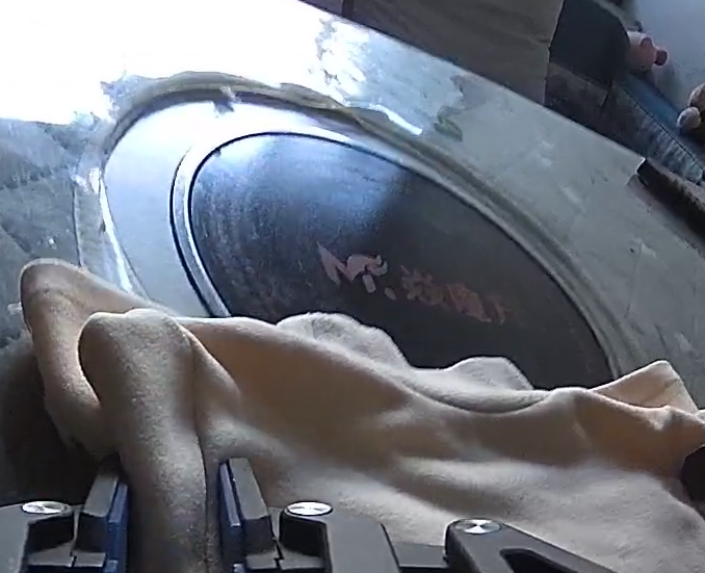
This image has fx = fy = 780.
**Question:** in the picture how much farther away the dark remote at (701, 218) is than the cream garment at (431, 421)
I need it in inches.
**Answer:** 19.5 inches.

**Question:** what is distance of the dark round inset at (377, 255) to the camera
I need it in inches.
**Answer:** 13.8 inches.

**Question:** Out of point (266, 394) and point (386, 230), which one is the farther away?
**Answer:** Point (386, 230).

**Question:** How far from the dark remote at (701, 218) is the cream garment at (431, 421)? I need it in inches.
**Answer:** 23.8 inches.

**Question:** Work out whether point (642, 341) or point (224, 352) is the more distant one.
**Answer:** Point (642, 341).

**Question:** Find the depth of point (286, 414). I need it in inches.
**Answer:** 7.8 inches.

